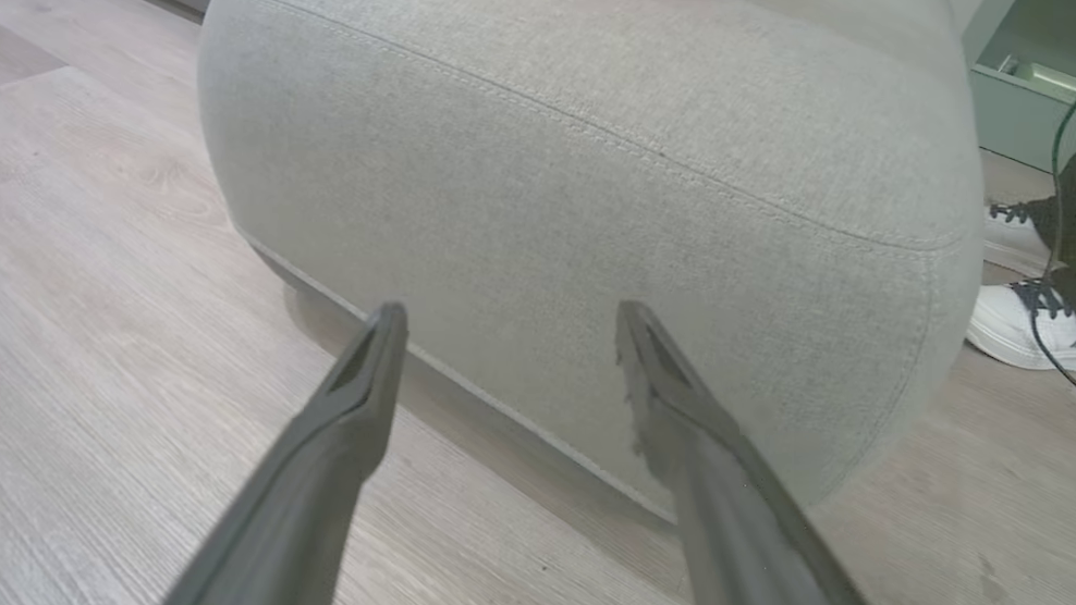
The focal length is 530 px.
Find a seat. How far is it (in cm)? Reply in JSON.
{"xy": [596, 149], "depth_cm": 26.8}
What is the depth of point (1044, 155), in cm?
121.9
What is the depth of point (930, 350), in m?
0.251
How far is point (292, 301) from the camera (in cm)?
59.2
